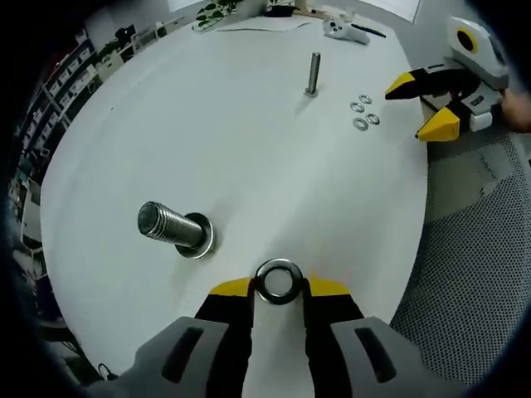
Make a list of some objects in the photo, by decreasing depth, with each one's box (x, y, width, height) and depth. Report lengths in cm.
1. thin metal bolt: [304, 52, 17, 45], 18.3 cm
2. thin metal bolt: [138, 201, 67, 47], 7.2 cm

